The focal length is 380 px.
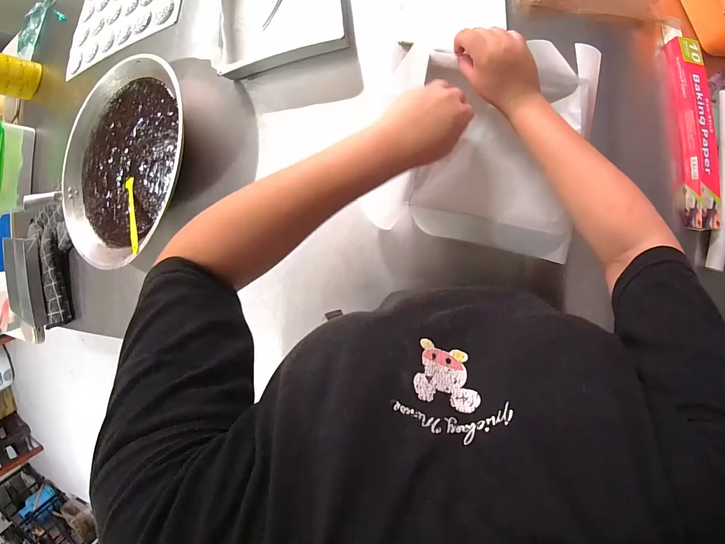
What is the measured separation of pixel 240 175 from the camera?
1.810ft

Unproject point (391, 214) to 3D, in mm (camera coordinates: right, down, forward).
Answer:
(33, -68, 439)

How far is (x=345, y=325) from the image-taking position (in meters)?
0.245

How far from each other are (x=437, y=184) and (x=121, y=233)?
528 mm

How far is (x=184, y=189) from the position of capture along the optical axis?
56.3 centimetres

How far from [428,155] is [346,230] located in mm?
214

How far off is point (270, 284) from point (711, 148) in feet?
2.290

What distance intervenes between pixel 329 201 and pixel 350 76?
0.337 meters

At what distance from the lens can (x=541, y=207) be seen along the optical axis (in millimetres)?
402

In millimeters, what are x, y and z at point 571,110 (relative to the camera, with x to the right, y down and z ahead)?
(248, -200, 375)

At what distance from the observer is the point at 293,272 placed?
1.740 feet

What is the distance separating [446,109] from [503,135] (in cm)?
14.1

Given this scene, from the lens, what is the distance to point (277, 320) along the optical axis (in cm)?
54.0

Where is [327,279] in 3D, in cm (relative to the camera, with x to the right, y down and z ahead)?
(-5.0, 1.0, 53.5)

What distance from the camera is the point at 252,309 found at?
53.7 cm

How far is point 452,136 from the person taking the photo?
33.7 cm

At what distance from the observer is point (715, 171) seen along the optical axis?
1.174 feet
